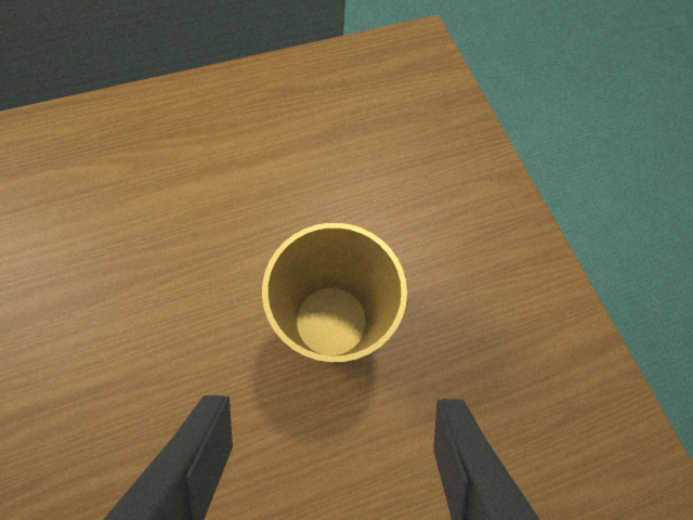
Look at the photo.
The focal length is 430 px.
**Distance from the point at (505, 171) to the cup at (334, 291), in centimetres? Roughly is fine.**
roughly 17 cm

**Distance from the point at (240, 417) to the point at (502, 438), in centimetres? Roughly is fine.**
roughly 17 cm

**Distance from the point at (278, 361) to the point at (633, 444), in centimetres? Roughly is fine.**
roughly 24 cm

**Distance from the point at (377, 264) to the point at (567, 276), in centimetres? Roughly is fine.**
roughly 16 cm

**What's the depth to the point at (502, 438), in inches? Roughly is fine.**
roughly 11 in

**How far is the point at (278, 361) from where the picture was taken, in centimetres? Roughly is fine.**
roughly 29 cm

